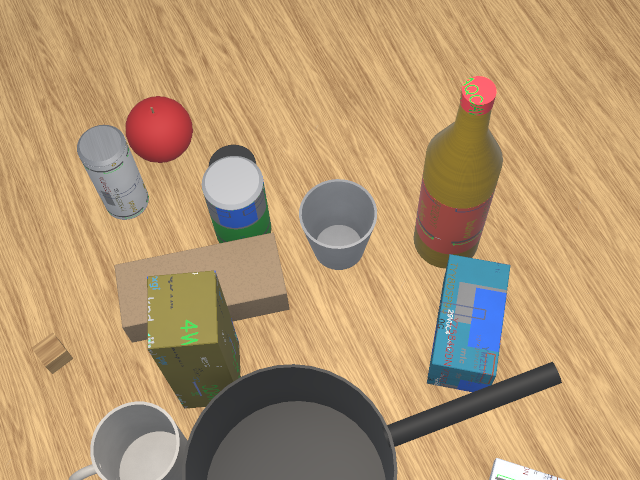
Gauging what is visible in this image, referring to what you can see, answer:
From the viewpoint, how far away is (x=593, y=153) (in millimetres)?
1108

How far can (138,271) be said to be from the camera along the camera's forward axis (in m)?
1.002

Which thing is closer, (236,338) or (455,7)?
(236,338)

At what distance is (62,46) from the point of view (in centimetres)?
120.2

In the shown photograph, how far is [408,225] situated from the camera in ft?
3.520

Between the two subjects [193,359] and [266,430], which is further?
[266,430]

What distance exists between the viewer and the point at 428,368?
99.7 cm

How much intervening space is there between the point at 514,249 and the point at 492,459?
0.247 m

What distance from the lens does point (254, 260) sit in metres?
1.004

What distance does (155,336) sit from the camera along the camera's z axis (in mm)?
808

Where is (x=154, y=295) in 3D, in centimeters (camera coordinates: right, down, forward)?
(-15.1, 5.0, 82.5)

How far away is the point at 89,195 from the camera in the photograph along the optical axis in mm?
1103

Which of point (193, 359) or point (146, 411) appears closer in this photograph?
point (193, 359)

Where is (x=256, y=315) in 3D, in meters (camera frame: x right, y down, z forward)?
(-0.072, 0.085, 1.025)

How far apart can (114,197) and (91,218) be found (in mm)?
74

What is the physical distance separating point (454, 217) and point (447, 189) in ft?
0.177

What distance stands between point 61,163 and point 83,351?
0.822 feet

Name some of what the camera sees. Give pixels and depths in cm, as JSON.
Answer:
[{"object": "can", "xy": [113, 171], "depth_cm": 98.4}]
